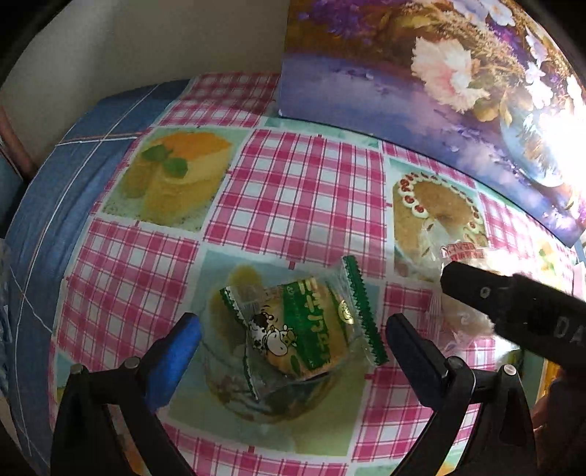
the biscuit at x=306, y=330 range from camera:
10 cm
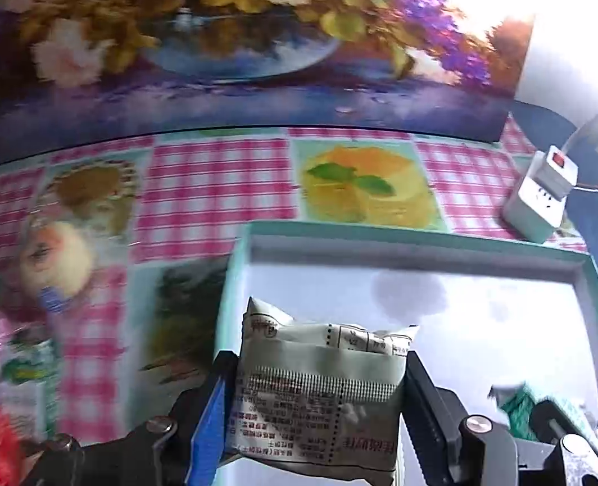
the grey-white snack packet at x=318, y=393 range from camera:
10 cm
